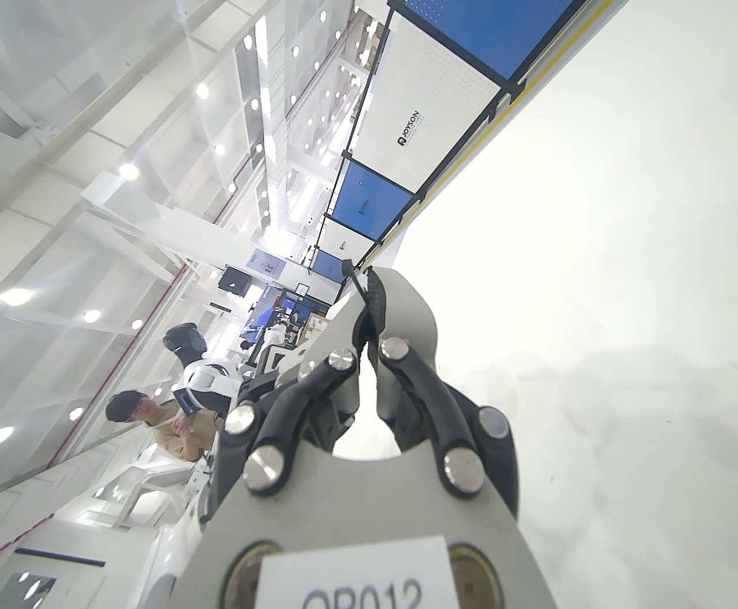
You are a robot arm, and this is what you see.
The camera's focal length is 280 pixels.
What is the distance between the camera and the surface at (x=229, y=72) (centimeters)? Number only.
450.4
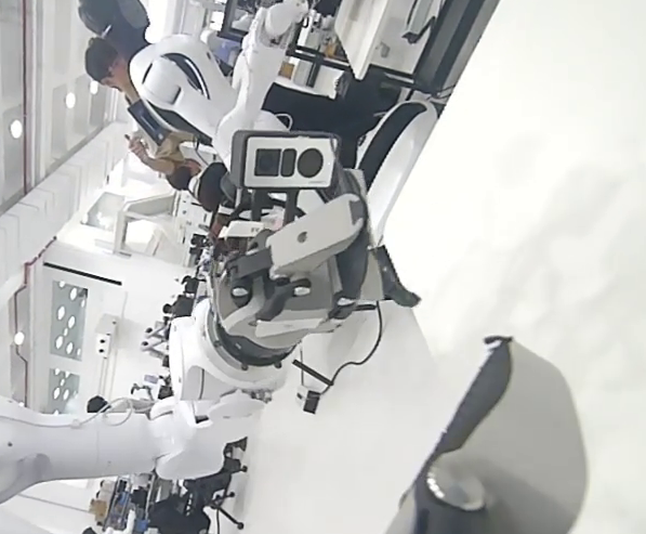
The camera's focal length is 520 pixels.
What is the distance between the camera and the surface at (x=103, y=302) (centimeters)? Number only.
552.7
